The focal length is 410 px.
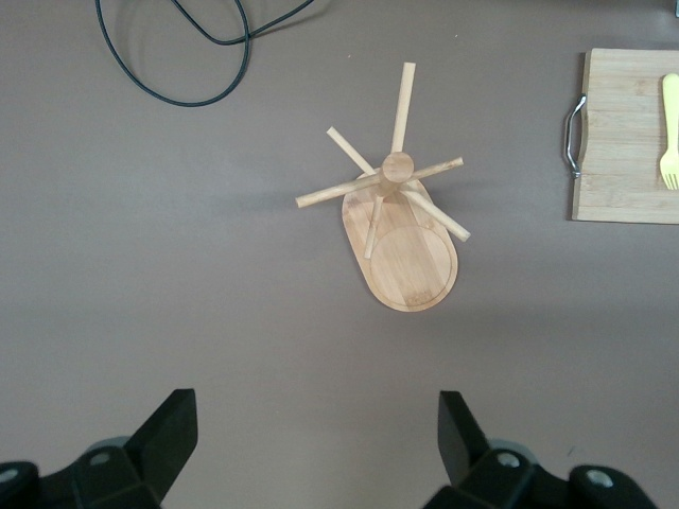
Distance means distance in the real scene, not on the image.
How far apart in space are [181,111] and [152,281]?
257 millimetres

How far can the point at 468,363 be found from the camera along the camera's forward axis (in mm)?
625

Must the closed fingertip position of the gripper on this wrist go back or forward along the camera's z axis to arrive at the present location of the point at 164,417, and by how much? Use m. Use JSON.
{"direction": "back", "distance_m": 0.037}

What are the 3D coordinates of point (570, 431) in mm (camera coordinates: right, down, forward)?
(352, 267, 632)

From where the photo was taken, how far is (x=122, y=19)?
591mm

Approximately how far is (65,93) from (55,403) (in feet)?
1.56

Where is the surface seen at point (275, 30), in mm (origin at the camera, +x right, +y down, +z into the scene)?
(-97, -330, 589)

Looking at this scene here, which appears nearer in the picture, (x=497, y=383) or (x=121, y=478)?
(x=121, y=478)

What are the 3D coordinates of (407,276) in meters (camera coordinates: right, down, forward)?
(0.096, 0.025, 0.606)

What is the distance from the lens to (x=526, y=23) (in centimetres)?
58.2

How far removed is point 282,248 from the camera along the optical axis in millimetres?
615

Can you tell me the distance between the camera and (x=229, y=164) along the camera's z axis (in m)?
0.61

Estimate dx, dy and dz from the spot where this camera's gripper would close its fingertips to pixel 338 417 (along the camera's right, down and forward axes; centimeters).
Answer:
(0.4, 18.3, 47.2)

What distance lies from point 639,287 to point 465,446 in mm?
643

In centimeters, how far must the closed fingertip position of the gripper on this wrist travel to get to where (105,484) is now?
8.4

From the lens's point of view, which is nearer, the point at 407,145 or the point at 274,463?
the point at 407,145

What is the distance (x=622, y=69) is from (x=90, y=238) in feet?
2.65

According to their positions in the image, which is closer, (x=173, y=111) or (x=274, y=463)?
(x=173, y=111)

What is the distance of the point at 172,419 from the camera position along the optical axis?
0.425 ft

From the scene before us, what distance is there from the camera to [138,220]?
61.5 centimetres

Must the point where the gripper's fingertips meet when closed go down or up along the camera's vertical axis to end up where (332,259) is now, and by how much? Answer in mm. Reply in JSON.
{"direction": "up", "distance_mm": 62}

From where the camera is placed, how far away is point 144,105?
60.1cm

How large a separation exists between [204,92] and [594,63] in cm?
55.6

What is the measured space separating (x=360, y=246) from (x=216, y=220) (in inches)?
8.55

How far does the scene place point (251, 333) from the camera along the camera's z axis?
2.059ft
